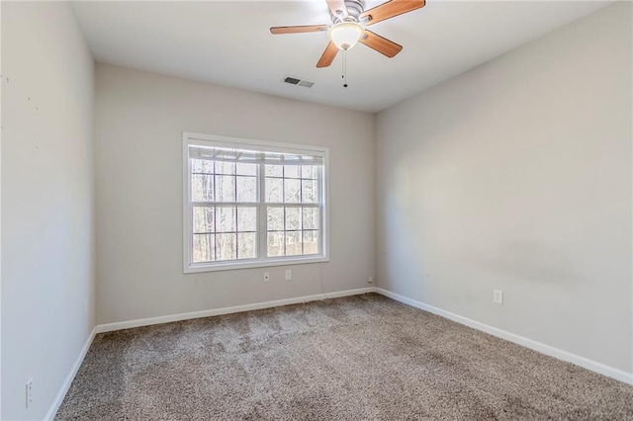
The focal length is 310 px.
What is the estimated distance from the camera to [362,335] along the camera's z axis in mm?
3094

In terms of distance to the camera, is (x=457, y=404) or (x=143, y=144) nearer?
(x=457, y=404)

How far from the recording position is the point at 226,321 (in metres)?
3.47

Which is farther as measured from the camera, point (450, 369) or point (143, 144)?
point (143, 144)

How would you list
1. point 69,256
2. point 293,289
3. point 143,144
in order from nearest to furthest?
1. point 69,256
2. point 143,144
3. point 293,289

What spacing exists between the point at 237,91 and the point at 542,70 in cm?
313

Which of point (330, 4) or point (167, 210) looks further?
point (167, 210)

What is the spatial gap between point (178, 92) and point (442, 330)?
3.82 metres

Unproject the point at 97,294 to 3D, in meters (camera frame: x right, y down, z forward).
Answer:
(-2.20, 0.84, 3.16)

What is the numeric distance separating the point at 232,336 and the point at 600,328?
3.05m

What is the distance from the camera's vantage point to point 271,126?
4.04 m

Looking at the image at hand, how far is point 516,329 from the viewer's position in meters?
2.89

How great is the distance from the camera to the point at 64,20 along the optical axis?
2.17m

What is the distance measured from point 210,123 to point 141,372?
8.55 ft

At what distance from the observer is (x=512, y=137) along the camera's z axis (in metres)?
2.91

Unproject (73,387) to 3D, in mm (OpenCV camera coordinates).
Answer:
(-1685, 1232, 2180)

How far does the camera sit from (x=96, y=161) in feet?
10.3

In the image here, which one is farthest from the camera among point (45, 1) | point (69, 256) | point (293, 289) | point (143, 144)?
point (293, 289)

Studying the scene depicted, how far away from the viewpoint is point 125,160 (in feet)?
10.8

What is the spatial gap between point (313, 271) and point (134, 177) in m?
2.43

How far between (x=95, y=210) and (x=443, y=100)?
391cm

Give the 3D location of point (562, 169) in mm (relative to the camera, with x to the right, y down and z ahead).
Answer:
(2009, -335, 2566)

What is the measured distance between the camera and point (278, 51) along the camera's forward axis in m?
2.96
